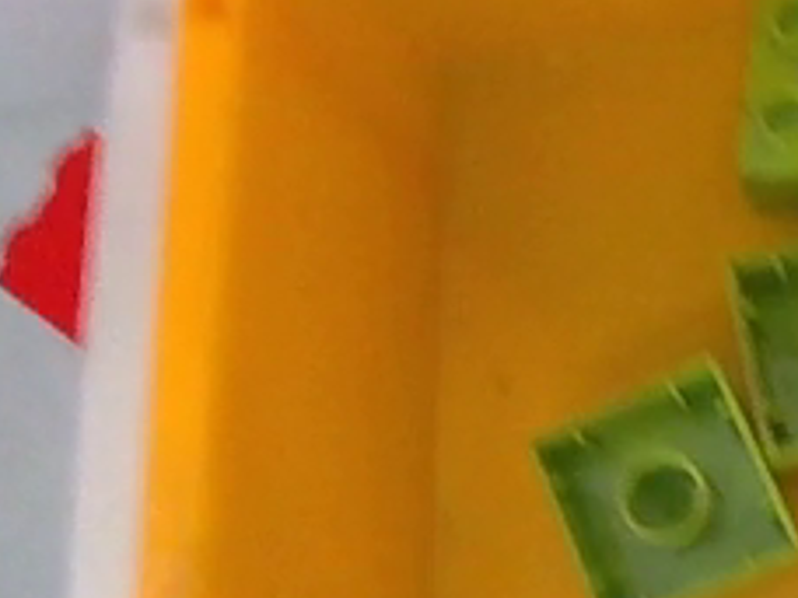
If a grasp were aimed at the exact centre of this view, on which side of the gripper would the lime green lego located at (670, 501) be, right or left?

right

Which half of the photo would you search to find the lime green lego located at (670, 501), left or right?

right

